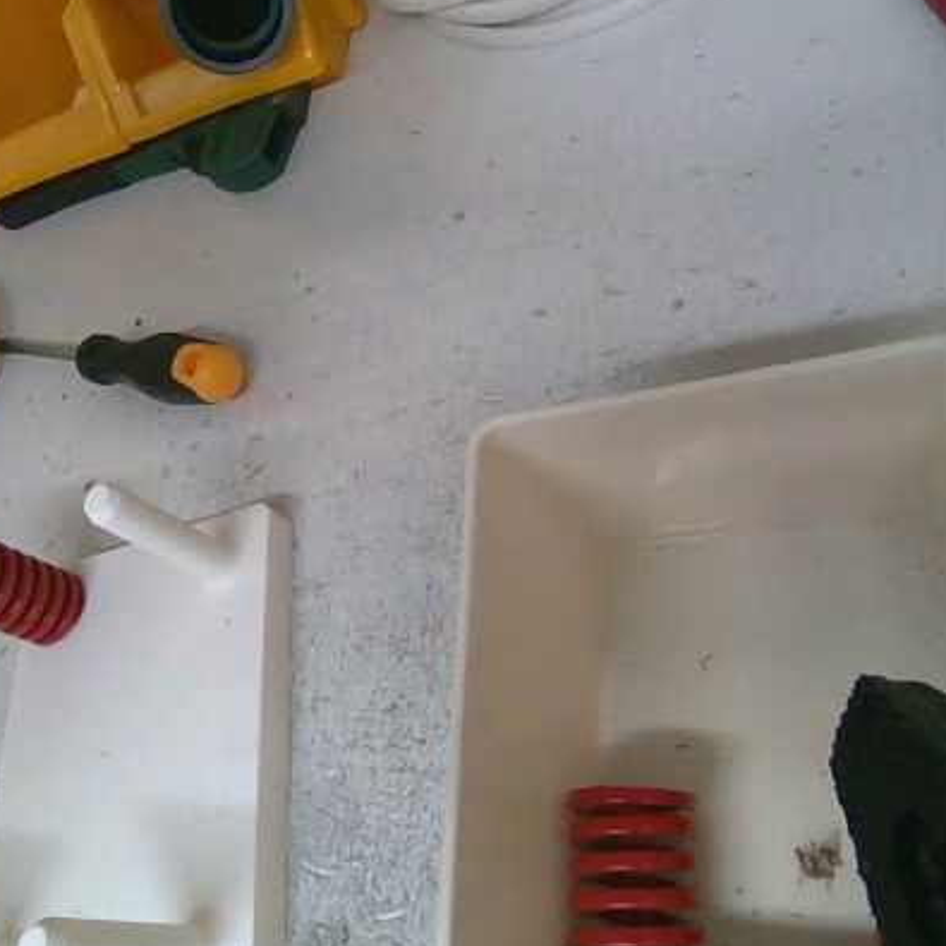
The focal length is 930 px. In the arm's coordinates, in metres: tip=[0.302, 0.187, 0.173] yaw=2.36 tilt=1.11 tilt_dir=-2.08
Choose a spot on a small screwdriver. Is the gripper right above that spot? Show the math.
Small screwdriver: pixel (137, 362)
Where the gripper would land: (734, 891)
Error right in the picture ~ -0.197 m
Error up in the picture ~ 0.202 m
Picture right, in the arm's axes = (cos(yaw), sin(yaw)) = (cos(2.36), sin(2.36)) = (-0.710, 0.704)
Picture up, in the arm's axes = (-sin(yaw), cos(yaw)) = (-0.704, -0.710)
Move = error right * picture right + error up * picture up = -0.197 * (-0.710, 0.704) + 0.202 * (-0.704, -0.710) = (-0.002, -0.282) m
New position = tip + move = (0.302, 0.187) + (-0.002, -0.282) = (0.300, -0.095) m
Length of the move = sqrt((-0.002)**2 + (-0.282)**2) = 0.282 m
Lined up (within 0.02 m)? 0.282 >= 0.02, so no
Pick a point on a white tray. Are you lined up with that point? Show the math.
White tray: pixel (748, 566)
Where the gripper would land: (734, 891)
Error right in the picture ~ 0.018 m
Error up in the picture ~ 0.077 m
Picture right, in the arm's axes = (cos(yaw), sin(yaw)) = (cos(2.36), sin(2.36)) = (-0.710, 0.704)
Picture up, in the arm's axes = (-sin(yaw), cos(yaw)) = (-0.704, -0.710)
Move = error right * picture right + error up * picture up = 0.018 * (-0.710, 0.704) + 0.077 * (-0.704, -0.710) = (-0.067, -0.042) m
New position = tip + move = (0.302, 0.187) + (-0.067, -0.042) = (0.235, 0.145) m
Length of the move = sqrt((-0.067)**2 + (-0.042)**2) = 0.079 m
Lined up (within 0.02 m)? 0.079 >= 0.02, so no
